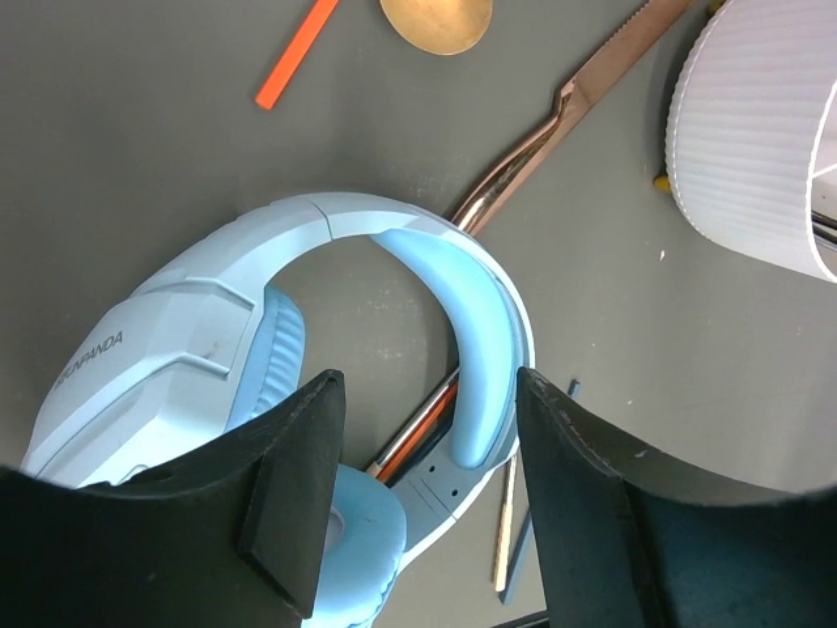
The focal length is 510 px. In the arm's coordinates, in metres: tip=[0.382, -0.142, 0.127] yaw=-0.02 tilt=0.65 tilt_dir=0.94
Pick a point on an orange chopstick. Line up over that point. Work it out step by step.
Orange chopstick: at (297, 49)
Where the gripper would land: (339, 283)
Gap right in the picture ≈ -0.012 m
Gap up in the picture ≈ 0.099 m
Picture right, in the arm's axes = (cos(yaw), sin(yaw)) = (cos(-0.02), sin(-0.02)) = (1.000, -0.020)
Picture up, in the arm's axes = (-sin(yaw), cos(yaw)) = (0.020, 1.000)
Move = gap right * picture right + gap up * picture up = -0.012 * (1.000, -0.020) + 0.099 * (0.020, 1.000) = (-0.010, 0.099) m
Goal = tip + move = (0.382, -0.142) + (-0.010, 0.099) = (0.372, -0.043) m
Length of the move = sqrt((-0.010)^2 + 0.099^2) = 0.100 m
Lined up before the move (within 0.02 m)? 0.100 >= 0.02, so no
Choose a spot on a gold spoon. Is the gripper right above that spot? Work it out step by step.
Gold spoon: at (442, 26)
Where the gripper would land: (339, 283)
Gap right in the picture ≈ 0.041 m
Gap up in the picture ≈ 0.106 m
Picture right, in the arm's axes = (cos(yaw), sin(yaw)) = (cos(-0.02), sin(-0.02)) = (1.000, -0.020)
Picture up, in the arm's axes = (-sin(yaw), cos(yaw)) = (0.020, 1.000)
Move = gap right * picture right + gap up * picture up = 0.041 * (1.000, -0.020) + 0.106 * (0.020, 1.000) = (0.043, 0.105) m
Goal = tip + move = (0.382, -0.142) + (0.043, 0.105) = (0.425, -0.037) m
Length of the move = sqrt(0.043^2 + 0.105^2) = 0.113 m
Lined up (within 0.02 m)? 0.113 >= 0.02, so no
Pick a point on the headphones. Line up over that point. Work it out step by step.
Headphones: at (199, 352)
Where the gripper would land: (339, 283)
Gap right in the picture ≈ -0.061 m
Gap up in the picture ≈ 0.007 m (measured in the arm's xy plane; from this camera angle, the point appears below the landing spot)
Picture right, in the arm's axes = (cos(yaw), sin(yaw)) = (cos(-0.02), sin(-0.02)) = (1.000, -0.020)
Picture up, in the arm's axes = (-sin(yaw), cos(yaw)) = (0.020, 1.000)
Move = gap right * picture right + gap up * picture up = -0.061 * (1.000, -0.020) + 0.007 * (0.020, 1.000) = (-0.061, 0.008) m
Goal = tip + move = (0.382, -0.142) + (-0.061, 0.008) = (0.321, -0.134) m
Length of the move = sqrt((-0.061)^2 + 0.008^2) = 0.062 m
Lined up before the move (within 0.02 m)? 0.062 >= 0.02, so no
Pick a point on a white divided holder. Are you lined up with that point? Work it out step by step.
White divided holder: at (751, 138)
Where the gripper would land: (339, 283)
Gap right in the picture ≈ 0.166 m
Gap up in the picture ≈ 0.064 m
Picture right, in the arm's axes = (cos(yaw), sin(yaw)) = (cos(-0.02), sin(-0.02)) = (1.000, -0.020)
Picture up, in the arm's axes = (-sin(yaw), cos(yaw)) = (0.020, 1.000)
Move = gap right * picture right + gap up * picture up = 0.166 * (1.000, -0.020) + 0.064 * (0.020, 1.000) = (0.167, 0.061) m
Goal = tip + move = (0.382, -0.142) + (0.167, 0.061) = (0.549, -0.081) m
Length of the move = sqrt(0.167^2 + 0.061^2) = 0.178 m
Lined up (within 0.02 m)? 0.178 >= 0.02, so no
